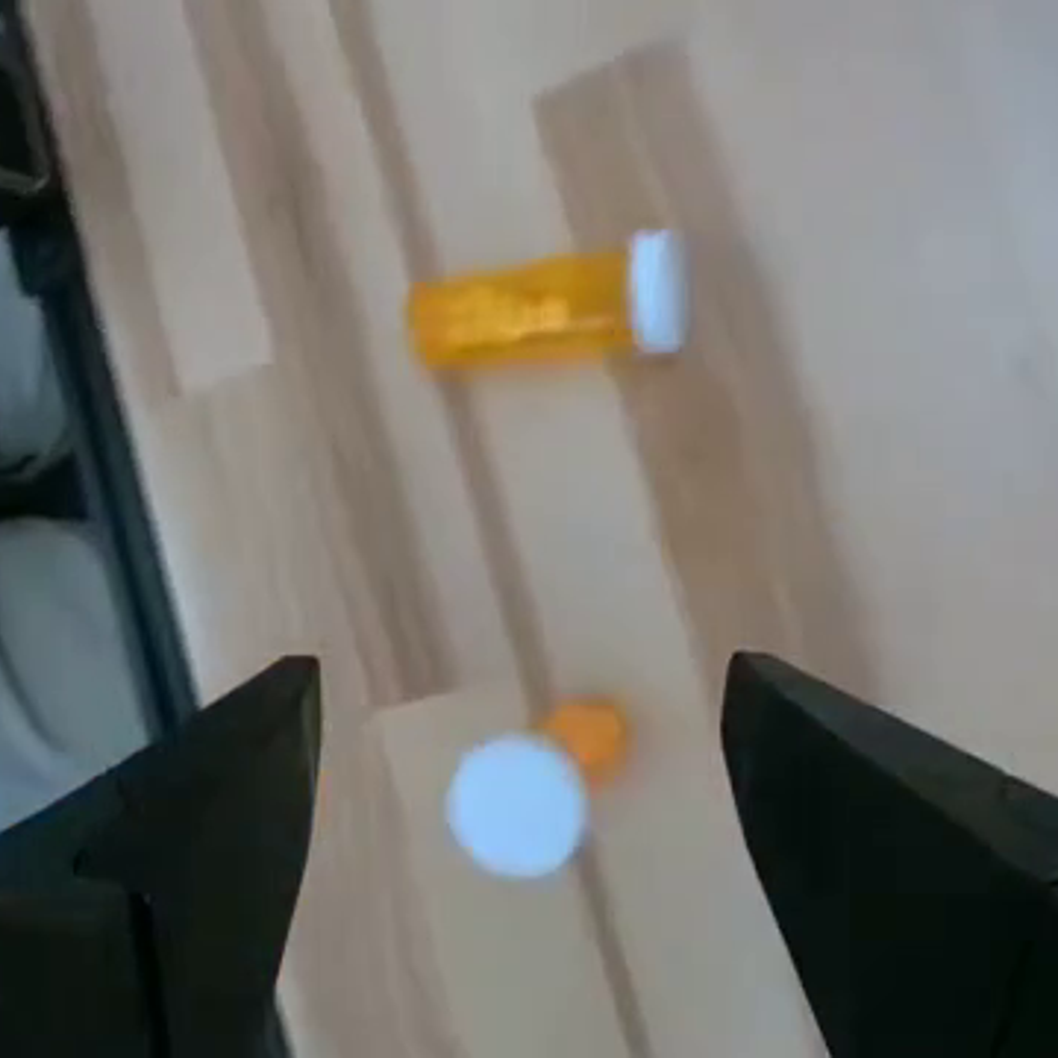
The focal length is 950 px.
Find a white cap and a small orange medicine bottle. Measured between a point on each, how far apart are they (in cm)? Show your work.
White cap: pixel (515, 794), depth ≈ 18.0 cm
Small orange medicine bottle: pixel (580, 307), depth ≈ 21.8 cm
Difference across the image ≈ 10.4 cm
Depth difference = 21.8 − 18.0 = 3.8 cm
Straight-line distance = √(difference across the image² + depth difference²) = √(10.4² + 3.8²) = 11.1 cm
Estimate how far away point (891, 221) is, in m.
0.206
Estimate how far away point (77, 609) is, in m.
0.574
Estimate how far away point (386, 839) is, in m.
0.258
